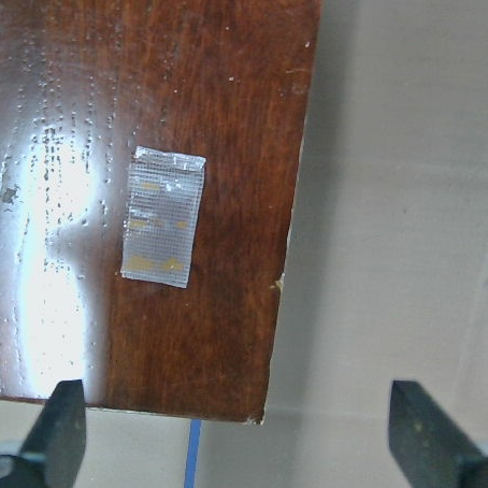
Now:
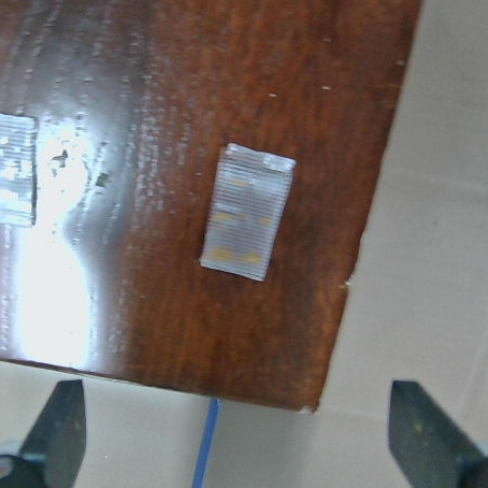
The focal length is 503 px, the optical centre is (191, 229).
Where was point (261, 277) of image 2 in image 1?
[184, 284]
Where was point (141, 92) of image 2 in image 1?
[39, 101]
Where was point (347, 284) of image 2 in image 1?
[278, 283]
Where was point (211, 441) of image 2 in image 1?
[196, 454]
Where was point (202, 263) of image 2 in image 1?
[123, 275]
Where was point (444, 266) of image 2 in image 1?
[418, 255]
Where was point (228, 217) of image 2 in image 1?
[143, 224]
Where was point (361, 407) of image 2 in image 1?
[348, 409]
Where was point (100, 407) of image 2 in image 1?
hidden
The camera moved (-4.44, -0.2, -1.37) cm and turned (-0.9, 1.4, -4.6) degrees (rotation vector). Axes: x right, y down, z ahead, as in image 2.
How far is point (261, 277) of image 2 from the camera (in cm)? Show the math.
Same point in image 1: (184, 284)
Lens distortion: small
Corrected for the turn = (184, 284) rotated by (0.9, -1.4, 4.6) degrees = (168, 275)
Shift in x = 168 − 261 = -93 px
Pixels from centre = 168 − 191 = -23 px
Depth = (focal length × move right − pixels from centre × move ahead) ÷ shift = (503 × (-4.44) − (-23) × (-1.37)) ÷ (-93) = (-2233.32 − 31.51) ÷ (-93) = -2264.83 ÷ (-93) = 24.4 cm
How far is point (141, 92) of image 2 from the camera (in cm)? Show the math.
Same point in image 1: (39, 101)
Lens distortion: small
Corrected for the turn = (39, 101) rotated by (0.9, -1.4, 4.6) degrees = (36, 79)
Shift in x = 36 − 141 = -105 px
Pixels from centre = 36 − 191 = -155 px
Depth = (focal length × move right − pixels from centre × move ahead) ÷ shift = (503 × (-4.44) − (-155) × (-1.37)) ÷ (-105) = (-2233.32 − 212.35) ÷ (-105) = -2445.67 ÷ (-105) = 23.3 cm
